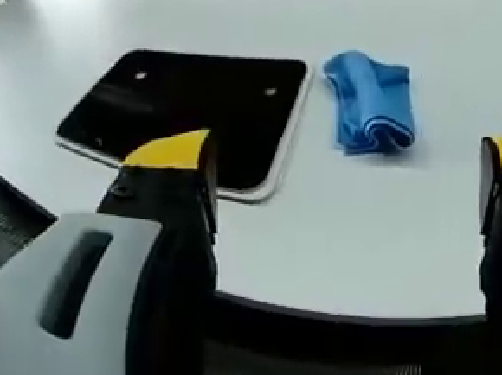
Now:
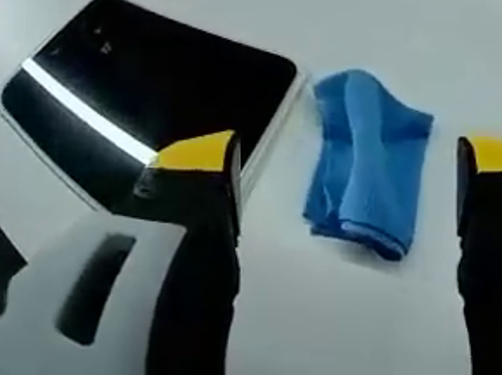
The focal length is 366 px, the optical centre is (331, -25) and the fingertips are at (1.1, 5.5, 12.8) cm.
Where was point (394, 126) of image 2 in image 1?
[384, 78]
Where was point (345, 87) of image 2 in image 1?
[345, 62]
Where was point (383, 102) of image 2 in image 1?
[373, 66]
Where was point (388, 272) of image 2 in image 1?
[404, 165]
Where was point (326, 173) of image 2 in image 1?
[345, 115]
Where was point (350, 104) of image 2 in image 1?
[350, 67]
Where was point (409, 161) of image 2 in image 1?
[400, 96]
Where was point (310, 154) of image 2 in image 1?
[330, 111]
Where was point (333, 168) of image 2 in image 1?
[349, 110]
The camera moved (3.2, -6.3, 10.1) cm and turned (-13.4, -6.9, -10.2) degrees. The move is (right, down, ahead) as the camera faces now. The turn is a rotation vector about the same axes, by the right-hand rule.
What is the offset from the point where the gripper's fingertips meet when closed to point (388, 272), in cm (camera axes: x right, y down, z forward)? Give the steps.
Same point in image 1: (404, 165)
Lens distortion: too large to triangulate
Depth ≈ 13.6 cm
Right of the camera ≈ 2.9 cm
Down from the camera ≈ 14.9 cm
From the fingertips = (right, down, depth) - fingertips = (2.9, 14.9, 13.6) - (1.1, 5.5, 12.8) = (1.8, 9.4, 0.8) cm
If I closed now, would that point be between the fingertips? no
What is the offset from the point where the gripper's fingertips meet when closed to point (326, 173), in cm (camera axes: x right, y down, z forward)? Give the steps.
Same point in image 1: (345, 115)
Lens distortion: too large to triangulate
Depth ≈ 17.7 cm
Right of the camera ≈ -0.3 cm
Down from the camera ≈ 10.8 cm
From the fingertips = (right, down, depth) - fingertips = (-0.3, 10.8, 17.7) - (1.1, 5.5, 12.8) = (-1.4, 5.3, 4.9) cm
If I closed now, would that point be between the fingertips? no
